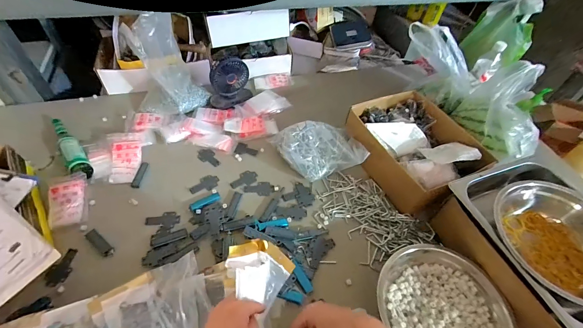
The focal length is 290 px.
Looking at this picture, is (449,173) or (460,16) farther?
(460,16)

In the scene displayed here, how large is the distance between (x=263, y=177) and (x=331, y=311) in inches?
16.57

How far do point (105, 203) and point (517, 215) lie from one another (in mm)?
946

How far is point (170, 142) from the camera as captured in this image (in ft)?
2.695

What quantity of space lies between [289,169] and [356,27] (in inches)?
28.42

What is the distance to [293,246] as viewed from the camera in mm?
644

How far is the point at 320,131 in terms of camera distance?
796 mm

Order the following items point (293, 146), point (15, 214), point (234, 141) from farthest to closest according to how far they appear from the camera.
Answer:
1. point (234, 141)
2. point (293, 146)
3. point (15, 214)

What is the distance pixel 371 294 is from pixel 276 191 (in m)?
0.326

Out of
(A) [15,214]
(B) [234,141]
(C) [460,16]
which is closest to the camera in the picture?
(A) [15,214]

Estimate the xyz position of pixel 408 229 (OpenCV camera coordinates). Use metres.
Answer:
(0.278, 0.157, 0.683)

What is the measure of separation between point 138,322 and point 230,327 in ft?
0.480

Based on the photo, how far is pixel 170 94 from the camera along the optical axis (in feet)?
2.712

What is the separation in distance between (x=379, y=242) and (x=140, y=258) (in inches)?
21.20

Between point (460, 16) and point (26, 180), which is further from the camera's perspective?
point (460, 16)

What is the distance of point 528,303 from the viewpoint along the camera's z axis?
1.658 feet

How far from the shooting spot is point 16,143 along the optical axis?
0.768 meters

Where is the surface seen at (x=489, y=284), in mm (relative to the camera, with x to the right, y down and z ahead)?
(394, 240, 569)

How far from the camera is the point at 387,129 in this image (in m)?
0.819

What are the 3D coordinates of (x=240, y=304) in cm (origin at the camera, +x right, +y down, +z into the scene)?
(-7.5, 20.6, 41.9)

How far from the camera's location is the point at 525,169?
65.8 centimetres

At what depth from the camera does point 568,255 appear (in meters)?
0.570

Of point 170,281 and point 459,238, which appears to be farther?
point 459,238
